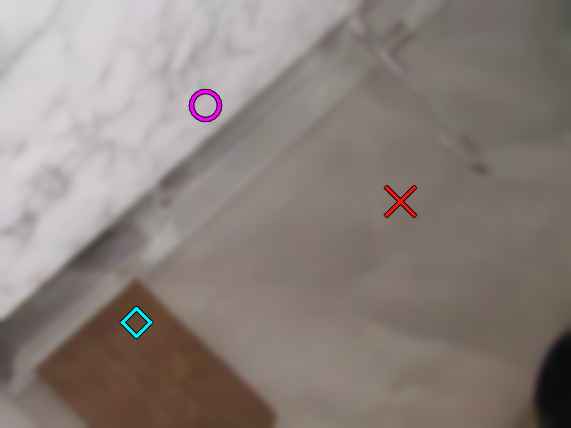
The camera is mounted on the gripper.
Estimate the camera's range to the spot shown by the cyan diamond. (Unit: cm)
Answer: 70.9 centimeters
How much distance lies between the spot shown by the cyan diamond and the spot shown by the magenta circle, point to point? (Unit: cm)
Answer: 26.1 centimeters
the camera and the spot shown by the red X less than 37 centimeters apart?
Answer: no
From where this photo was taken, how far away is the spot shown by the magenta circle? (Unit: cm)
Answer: 66.5 centimeters
